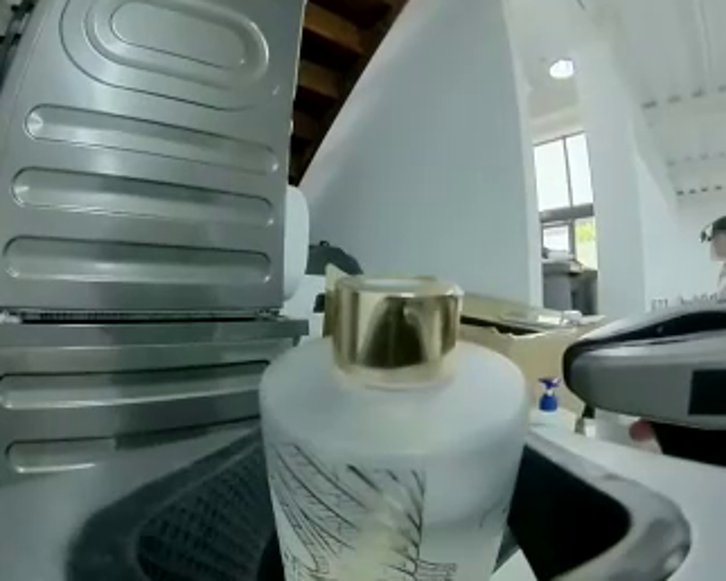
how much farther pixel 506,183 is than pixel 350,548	98 cm.
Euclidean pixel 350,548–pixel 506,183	118 cm.
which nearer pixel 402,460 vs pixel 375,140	Pixel 402,460.
